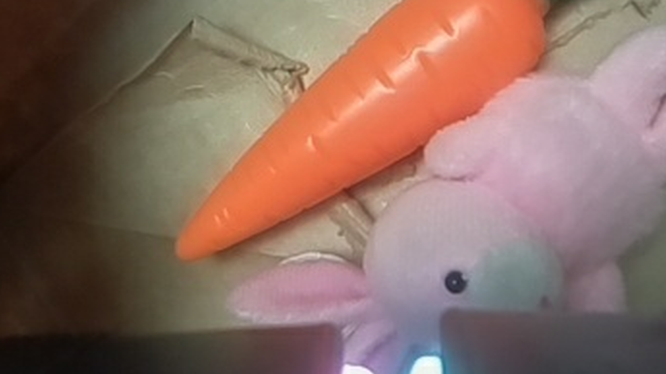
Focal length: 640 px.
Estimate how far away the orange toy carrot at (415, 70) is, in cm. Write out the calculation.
True size ≈ 3.1 cm
Edges: (378, 21), (454, 121)
Size in pixels = sqrt((454 - 378)^2 + (121 - 21)^2) = 126 px
Depth = focal length * true size / size in pixels = 640 * 3.1 / 126 = 15.7 cm
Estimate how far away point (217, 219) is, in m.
0.164
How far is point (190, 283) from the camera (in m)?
0.186
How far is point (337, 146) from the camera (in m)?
0.154
